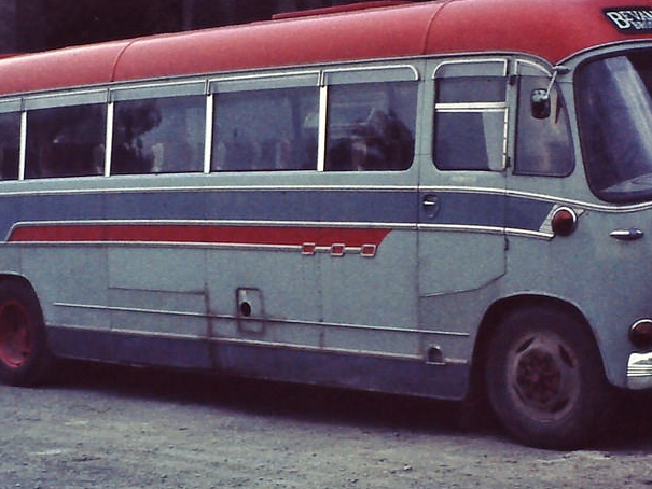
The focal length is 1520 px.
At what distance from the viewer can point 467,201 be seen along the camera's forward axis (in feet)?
29.7

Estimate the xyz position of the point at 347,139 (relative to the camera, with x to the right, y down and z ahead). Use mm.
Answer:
(139, -680, 9814)

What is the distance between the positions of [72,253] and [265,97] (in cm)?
242

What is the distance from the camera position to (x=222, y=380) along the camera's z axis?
1253 centimetres

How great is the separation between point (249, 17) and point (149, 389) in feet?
38.1

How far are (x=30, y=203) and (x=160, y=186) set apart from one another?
1.62m

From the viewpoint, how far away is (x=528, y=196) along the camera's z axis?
8717 millimetres

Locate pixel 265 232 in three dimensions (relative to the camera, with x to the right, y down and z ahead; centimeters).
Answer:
(-41, -8, 1027)

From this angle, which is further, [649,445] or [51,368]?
[51,368]

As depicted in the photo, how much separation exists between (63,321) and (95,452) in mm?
3209

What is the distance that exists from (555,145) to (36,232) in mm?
5099

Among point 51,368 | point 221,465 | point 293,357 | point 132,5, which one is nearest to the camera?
point 221,465

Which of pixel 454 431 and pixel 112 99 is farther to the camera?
pixel 112 99

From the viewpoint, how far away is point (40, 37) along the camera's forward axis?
22.1 m

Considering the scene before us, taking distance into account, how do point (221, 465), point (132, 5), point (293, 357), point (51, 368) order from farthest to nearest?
point (132, 5) → point (51, 368) → point (293, 357) → point (221, 465)

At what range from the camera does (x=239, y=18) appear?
75.2 ft

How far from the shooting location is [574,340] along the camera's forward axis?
8.60 meters

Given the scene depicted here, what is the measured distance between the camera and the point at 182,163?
10.9 m

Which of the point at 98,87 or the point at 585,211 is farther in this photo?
the point at 98,87

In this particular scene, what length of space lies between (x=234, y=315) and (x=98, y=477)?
2640 millimetres

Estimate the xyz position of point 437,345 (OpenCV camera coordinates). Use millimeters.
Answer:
(676, 614, 9256)

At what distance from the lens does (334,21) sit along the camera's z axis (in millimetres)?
10107

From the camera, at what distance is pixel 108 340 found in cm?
1160
